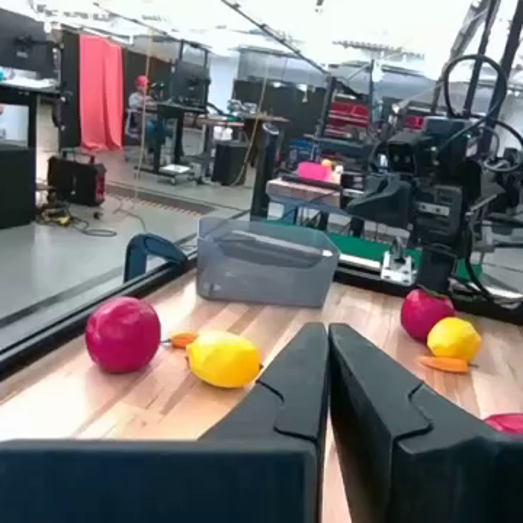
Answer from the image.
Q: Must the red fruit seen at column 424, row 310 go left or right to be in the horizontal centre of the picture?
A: left
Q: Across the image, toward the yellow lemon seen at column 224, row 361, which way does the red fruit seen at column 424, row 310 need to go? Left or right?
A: left
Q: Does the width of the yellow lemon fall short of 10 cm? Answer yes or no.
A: yes
